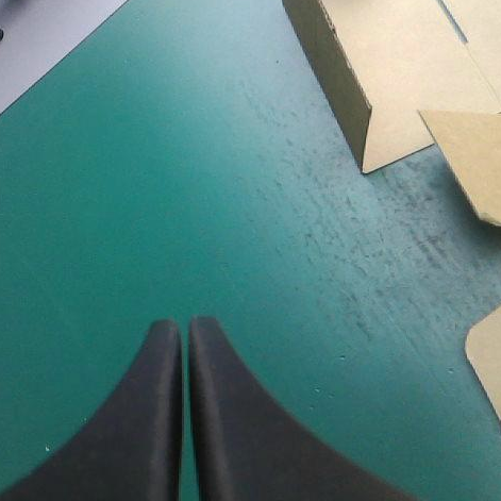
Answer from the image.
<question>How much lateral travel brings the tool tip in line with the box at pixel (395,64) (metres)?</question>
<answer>Right by 0.170 m</answer>
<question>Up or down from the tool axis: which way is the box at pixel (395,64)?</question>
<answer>Up</answer>
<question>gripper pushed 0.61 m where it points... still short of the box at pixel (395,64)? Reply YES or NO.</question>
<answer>NO</answer>
